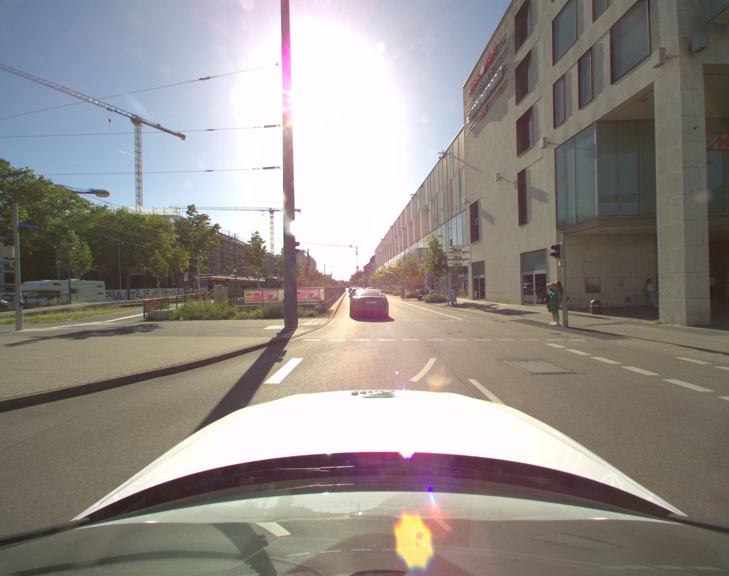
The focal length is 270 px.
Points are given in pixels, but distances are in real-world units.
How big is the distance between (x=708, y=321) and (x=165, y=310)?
23.9 metres

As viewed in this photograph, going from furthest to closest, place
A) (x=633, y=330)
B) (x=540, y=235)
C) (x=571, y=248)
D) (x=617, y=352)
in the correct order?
(x=540, y=235) > (x=571, y=248) > (x=633, y=330) > (x=617, y=352)

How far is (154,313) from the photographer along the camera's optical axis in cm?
1295

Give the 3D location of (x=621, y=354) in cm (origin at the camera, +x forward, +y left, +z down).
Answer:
(613, -566, 151)

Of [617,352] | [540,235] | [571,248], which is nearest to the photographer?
[617,352]

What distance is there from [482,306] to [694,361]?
13763mm

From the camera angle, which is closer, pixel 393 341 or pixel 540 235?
pixel 393 341

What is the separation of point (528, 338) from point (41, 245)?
229 feet

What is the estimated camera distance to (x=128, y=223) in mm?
49218

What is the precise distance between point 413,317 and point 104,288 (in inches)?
1476

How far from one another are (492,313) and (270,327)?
39.0 ft

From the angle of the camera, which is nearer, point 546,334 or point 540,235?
point 546,334

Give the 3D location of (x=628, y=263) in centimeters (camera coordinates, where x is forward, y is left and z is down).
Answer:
(1570, -1491, -129)

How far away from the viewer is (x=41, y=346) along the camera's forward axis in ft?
21.3

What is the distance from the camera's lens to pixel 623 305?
1570 centimetres

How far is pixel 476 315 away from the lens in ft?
50.5

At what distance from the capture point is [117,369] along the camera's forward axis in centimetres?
476

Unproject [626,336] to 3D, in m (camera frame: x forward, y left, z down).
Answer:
(8.22, -7.73, 1.50)

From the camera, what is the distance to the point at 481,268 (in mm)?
24566

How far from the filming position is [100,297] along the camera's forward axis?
1221 inches

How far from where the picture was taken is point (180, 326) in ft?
34.8

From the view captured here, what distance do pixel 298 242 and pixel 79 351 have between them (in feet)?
21.3

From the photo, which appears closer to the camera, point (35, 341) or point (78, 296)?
point (35, 341)
